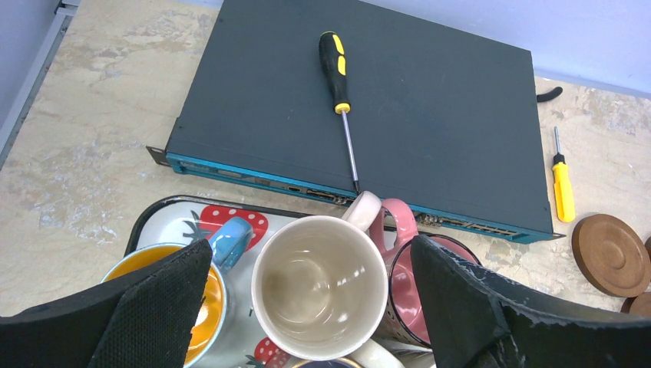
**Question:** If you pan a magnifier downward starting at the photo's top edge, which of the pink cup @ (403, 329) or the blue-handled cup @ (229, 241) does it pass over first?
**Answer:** the blue-handled cup

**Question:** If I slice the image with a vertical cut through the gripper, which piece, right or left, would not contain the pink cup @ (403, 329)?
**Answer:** left

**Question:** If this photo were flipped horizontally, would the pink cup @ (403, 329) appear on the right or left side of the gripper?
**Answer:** left

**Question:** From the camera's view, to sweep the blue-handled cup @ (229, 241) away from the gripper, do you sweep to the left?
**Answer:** yes

